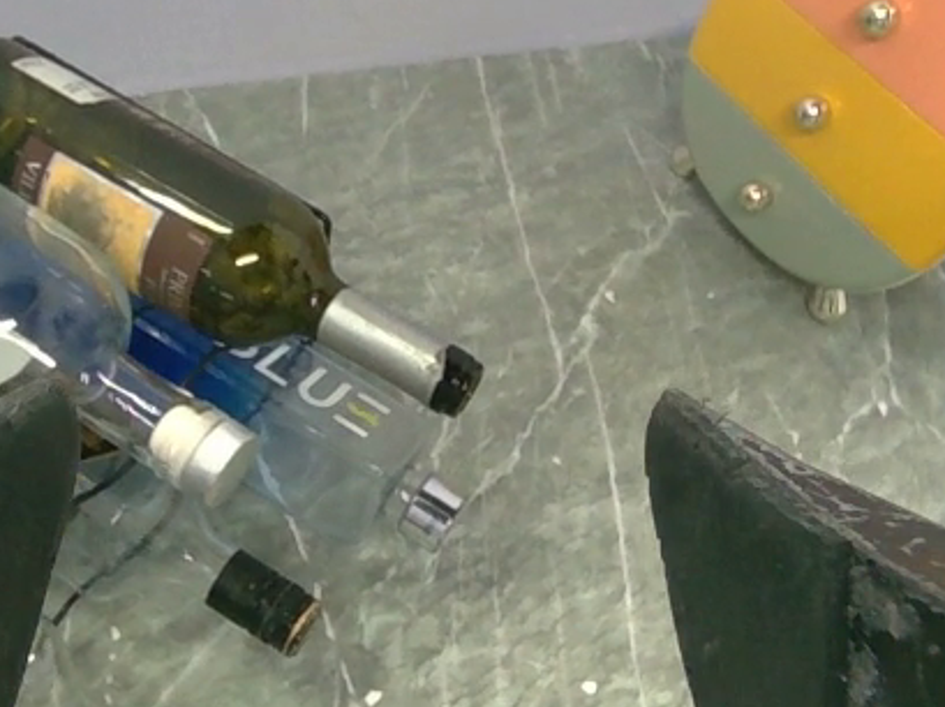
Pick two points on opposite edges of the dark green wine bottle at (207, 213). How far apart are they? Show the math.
Actual size ≈ 7.2 cm
Edges: (156, 303), (237, 163)
Apparent size = √((237 − 156)² + (303 − 163)²) = 162 px
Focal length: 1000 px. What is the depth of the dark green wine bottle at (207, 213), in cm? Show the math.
Distance = focal length × actual size ÷ apparent size = 1000 × 7.2 ÷ 162 = 44.4 cm
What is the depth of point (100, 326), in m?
0.404
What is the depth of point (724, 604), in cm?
11.4
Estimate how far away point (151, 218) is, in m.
0.427
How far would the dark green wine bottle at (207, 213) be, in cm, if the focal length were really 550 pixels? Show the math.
Distance = focal length × actual size ÷ apparent size = 550 × 7.2 ÷ 162 = 24.4 cm
